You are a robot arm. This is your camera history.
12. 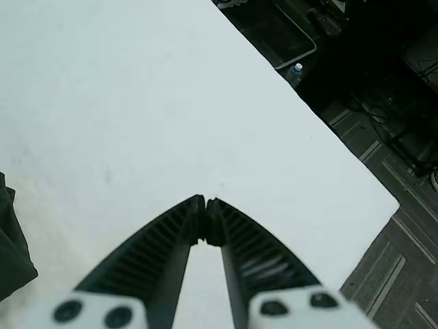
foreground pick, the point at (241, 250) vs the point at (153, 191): point at (241, 250)
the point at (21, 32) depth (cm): 37.8
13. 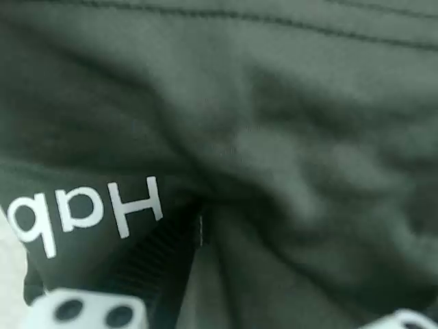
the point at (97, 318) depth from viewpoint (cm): 6.9
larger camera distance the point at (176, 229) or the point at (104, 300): point at (176, 229)
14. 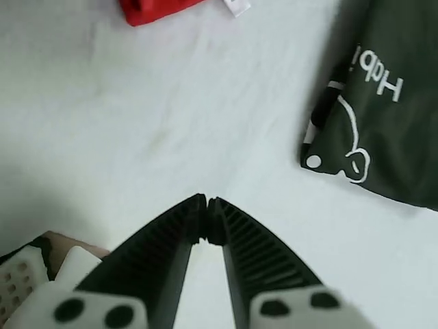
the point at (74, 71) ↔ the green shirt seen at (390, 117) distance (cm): 22.3
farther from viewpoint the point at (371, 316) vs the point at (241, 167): point at (371, 316)
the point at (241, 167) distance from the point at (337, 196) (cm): 9.1
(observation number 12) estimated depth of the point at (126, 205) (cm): 32.0
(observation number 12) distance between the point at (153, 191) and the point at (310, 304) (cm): 28.1
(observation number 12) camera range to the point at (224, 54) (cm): 48.3
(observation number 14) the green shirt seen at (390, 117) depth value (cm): 23.2
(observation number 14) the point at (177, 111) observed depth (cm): 21.6
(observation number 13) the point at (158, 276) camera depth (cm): 9.0
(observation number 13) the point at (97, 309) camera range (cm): 7.1
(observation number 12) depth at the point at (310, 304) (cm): 7.5
